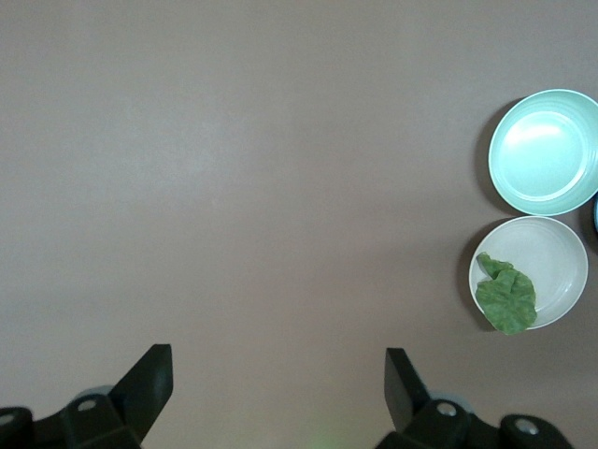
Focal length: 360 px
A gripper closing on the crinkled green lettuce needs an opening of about 10.0 cm.
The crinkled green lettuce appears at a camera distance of 61.5 cm.
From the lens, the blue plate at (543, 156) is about 58.8 cm away.
